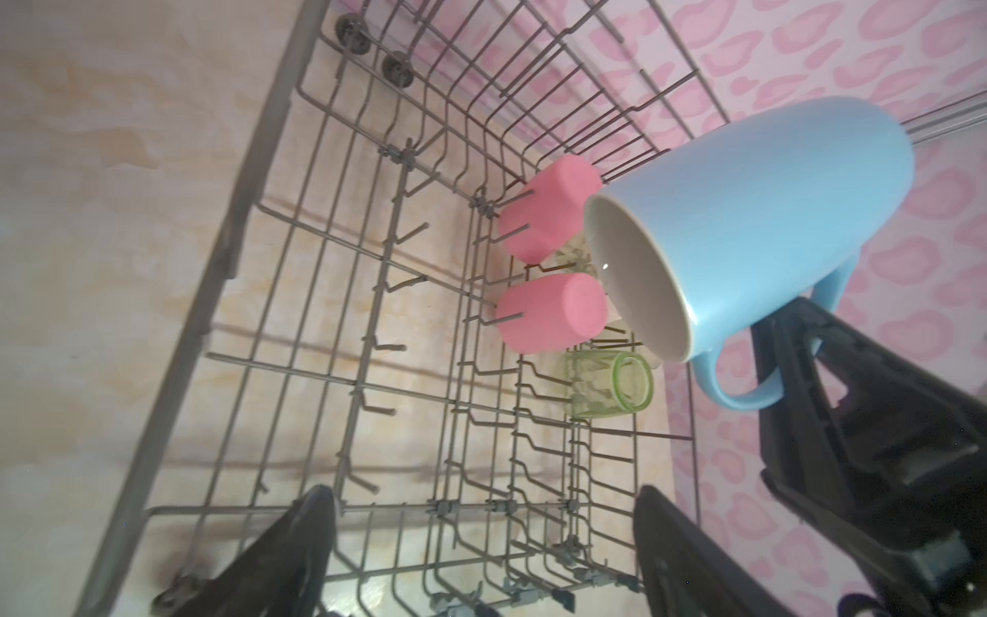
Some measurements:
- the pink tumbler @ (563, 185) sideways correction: 3.3 inches right
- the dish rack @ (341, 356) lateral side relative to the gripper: left
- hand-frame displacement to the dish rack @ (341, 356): 4.8 inches left, 3.5 inches down, 7.9 inches forward
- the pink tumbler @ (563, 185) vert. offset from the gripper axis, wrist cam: 1.5 inches up
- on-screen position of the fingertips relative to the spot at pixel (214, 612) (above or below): above
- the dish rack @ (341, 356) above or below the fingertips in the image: above
